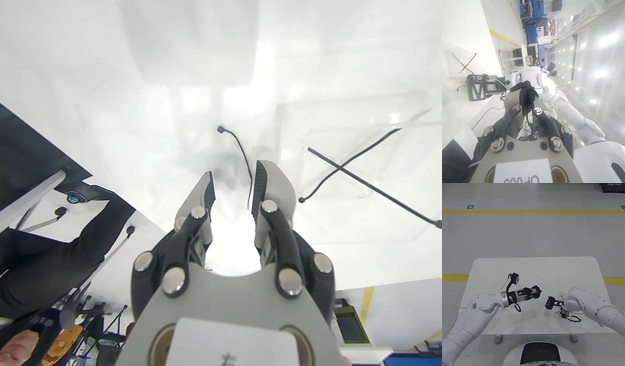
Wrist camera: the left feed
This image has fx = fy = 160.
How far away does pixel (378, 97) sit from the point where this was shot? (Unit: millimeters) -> Approx. 97mm
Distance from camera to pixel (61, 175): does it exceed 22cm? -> Yes
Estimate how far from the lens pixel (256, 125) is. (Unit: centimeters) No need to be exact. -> Approx. 11cm
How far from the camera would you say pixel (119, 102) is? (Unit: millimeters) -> Approx. 103mm
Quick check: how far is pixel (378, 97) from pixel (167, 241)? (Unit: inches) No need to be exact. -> Approx. 6in
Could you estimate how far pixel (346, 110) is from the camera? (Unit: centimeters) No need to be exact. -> Approx. 10cm
